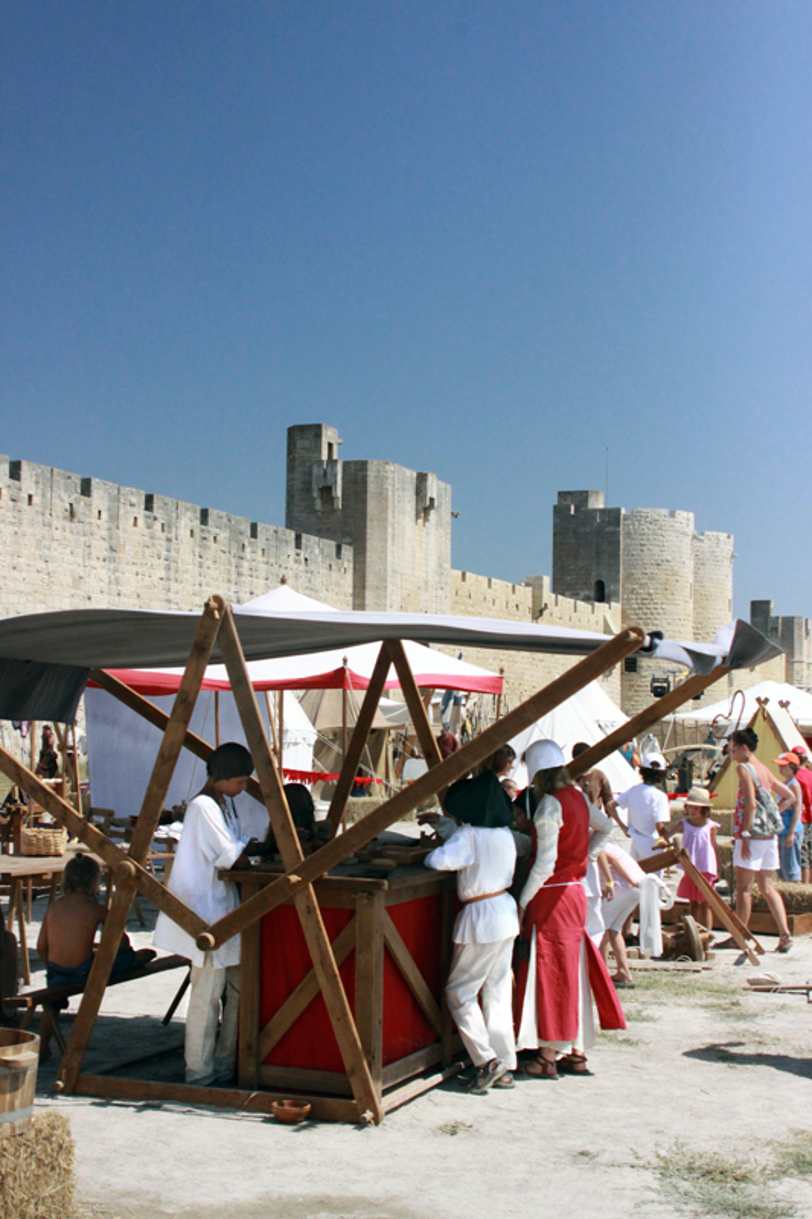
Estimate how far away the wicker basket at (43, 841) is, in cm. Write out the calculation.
Endpoints: (20, 841), (67, 841)
True span ≈ 31.6 cm
Span in the image = 67 - 20 = 47 px
Focal length ≈ 1230 px
Depth = focal length * true span / span in the image = 1230 * 31.6 / 47 = 827.0 cm
